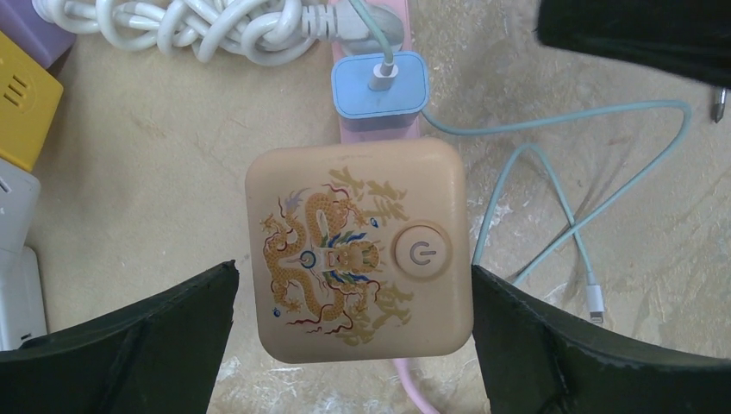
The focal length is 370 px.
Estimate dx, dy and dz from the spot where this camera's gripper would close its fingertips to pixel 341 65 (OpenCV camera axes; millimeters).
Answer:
(-5, -87, 14)

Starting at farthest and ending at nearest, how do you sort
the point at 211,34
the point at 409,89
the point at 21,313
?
the point at 21,313, the point at 211,34, the point at 409,89

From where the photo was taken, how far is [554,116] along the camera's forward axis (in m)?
0.23

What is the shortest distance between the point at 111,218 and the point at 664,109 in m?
0.36

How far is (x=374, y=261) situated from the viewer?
0.09 metres

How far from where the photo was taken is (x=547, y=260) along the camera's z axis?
239 mm

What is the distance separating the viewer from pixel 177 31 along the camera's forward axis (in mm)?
201

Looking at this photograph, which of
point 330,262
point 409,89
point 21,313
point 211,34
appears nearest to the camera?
point 330,262

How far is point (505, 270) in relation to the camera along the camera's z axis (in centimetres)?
23.9

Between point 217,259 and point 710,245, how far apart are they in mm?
320

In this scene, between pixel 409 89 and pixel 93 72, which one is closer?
pixel 409 89

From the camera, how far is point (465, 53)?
0.23m

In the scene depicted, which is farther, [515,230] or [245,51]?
[515,230]

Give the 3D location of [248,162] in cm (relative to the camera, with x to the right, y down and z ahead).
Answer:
(-7.8, -3.0, 23.4)

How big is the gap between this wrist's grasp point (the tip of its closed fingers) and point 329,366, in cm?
12.4

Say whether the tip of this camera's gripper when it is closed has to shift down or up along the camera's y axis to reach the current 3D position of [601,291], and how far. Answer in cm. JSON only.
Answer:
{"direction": "down", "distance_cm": 2.9}

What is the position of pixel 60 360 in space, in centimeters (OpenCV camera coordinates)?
(-5.1, 2.5, 6.1)

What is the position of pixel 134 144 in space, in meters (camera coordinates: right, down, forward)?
(-0.151, -0.042, 0.233)

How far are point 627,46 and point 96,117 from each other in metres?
0.28

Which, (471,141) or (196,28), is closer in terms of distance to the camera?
(196,28)

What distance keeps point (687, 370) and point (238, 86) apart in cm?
24.2

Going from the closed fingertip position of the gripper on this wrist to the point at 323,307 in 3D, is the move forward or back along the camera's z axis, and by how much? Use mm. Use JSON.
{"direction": "back", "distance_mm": 55}

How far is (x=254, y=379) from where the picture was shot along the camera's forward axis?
0.798 ft

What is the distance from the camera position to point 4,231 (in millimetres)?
168

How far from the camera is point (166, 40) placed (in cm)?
20.0

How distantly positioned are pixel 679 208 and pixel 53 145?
15.90 inches

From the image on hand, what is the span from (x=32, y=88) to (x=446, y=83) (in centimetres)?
22.8
